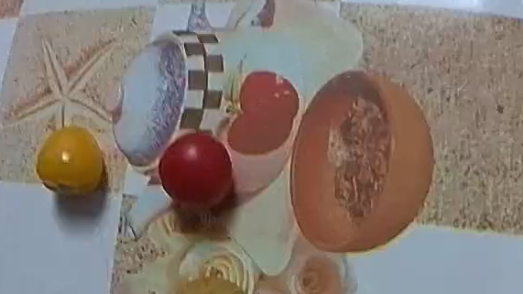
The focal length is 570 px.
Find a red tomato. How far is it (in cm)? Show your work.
Pixel: (193, 168)
Opposite edges: (195, 132), (195, 209)
Size in pixels = 209 - 132 = 77 px
Physical size: about 2.2 cm
Depth = focal length * physical size / size in pixels = 570 * 2.2 / 77 = 16.3 cm
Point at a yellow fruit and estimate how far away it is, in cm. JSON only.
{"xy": [70, 160], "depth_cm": 16.7}
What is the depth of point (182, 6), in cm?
18.0
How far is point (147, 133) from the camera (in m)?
0.178
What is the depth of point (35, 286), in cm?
18.3
